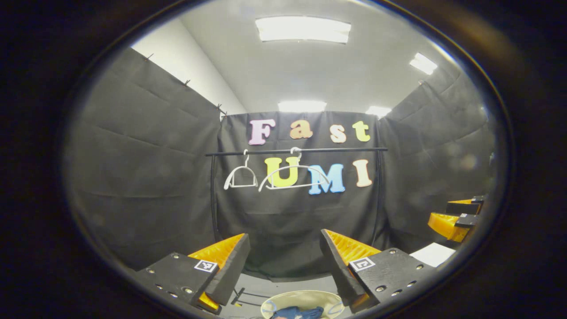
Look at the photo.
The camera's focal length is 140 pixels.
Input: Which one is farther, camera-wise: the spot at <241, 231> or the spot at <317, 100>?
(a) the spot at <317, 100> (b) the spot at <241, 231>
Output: (a) the spot at <317, 100>
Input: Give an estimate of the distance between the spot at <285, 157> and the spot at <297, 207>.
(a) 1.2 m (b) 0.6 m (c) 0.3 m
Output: (b) 0.6 m
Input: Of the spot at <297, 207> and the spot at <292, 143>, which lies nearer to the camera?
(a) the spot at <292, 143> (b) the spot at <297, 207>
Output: (b) the spot at <297, 207>
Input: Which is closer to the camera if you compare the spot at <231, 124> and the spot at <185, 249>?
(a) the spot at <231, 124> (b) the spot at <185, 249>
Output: (b) the spot at <185, 249>
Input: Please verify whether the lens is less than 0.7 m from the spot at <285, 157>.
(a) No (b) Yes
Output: (a) No
